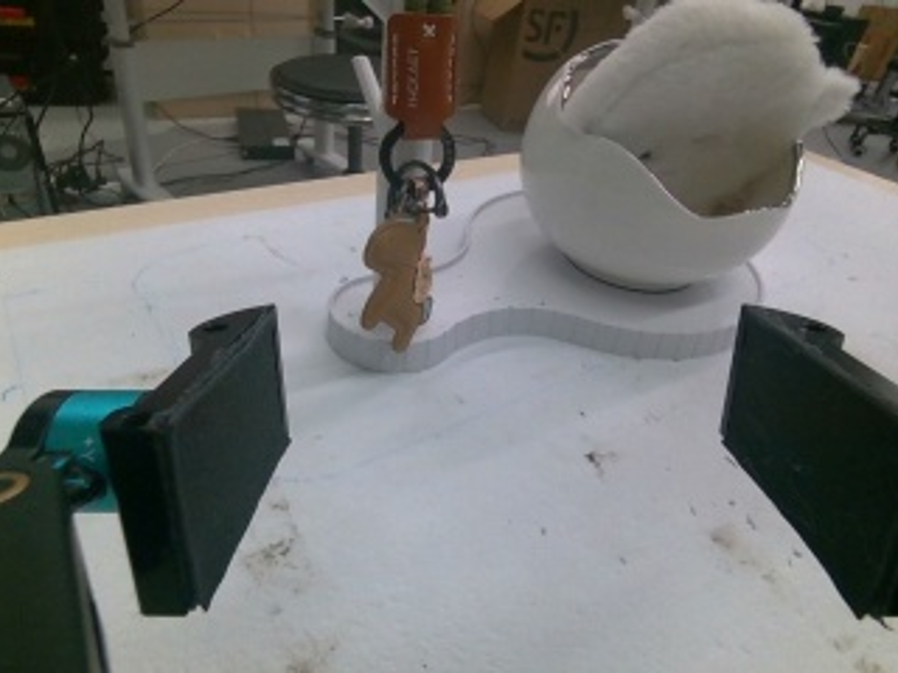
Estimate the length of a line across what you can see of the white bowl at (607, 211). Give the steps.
Actual size: about 12.3 cm
Edges: (531, 117), (761, 247)
Size in the image = sqrt((761 - 531)^2 + (247 - 117)^2) = 264 px
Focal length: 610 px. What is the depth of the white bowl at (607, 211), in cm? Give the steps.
Distance from the camera = focal length * actual size / size in the image = 610 * 12.3 / 264 = 28.4 cm
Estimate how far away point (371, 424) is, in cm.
23.3
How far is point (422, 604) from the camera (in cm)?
17.7
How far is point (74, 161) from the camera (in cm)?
169.2
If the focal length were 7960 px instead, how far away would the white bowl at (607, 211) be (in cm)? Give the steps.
Distance from the camera = focal length * actual size / size in the image = 7960 * 12.3 / 264 = 370.9 cm
